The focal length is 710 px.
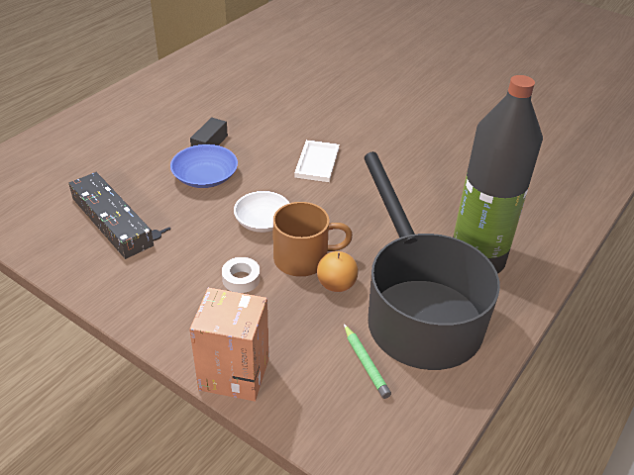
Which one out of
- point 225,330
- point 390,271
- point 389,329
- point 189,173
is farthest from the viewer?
point 189,173

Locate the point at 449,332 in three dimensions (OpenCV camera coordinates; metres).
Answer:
(0.166, 0.119, 0.885)

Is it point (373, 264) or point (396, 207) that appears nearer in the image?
point (373, 264)

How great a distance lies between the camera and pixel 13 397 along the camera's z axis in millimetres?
1842

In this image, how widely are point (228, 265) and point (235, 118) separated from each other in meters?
0.427

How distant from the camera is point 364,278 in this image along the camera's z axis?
41.86 inches

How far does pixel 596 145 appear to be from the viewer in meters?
1.341

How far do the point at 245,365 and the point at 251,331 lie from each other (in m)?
0.053

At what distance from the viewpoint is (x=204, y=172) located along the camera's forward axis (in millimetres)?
1237

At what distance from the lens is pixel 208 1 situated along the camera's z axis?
2.730 meters

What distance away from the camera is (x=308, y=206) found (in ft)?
3.514

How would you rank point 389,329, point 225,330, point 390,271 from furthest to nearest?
point 390,271 → point 389,329 → point 225,330

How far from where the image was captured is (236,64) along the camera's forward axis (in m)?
1.529

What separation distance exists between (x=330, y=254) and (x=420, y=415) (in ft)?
0.867

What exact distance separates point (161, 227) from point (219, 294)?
313 mm

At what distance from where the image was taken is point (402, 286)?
1.048m

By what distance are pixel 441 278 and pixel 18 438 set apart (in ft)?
4.087

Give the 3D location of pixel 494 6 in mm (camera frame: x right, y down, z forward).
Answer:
(450, -586, 1786)

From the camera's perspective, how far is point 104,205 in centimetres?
111.6

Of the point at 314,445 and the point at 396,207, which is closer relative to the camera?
the point at 314,445

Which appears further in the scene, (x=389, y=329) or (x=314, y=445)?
(x=389, y=329)

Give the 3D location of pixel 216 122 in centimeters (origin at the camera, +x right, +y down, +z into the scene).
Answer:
(-18.6, -21.3, 130.2)

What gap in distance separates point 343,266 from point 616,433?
1185 mm
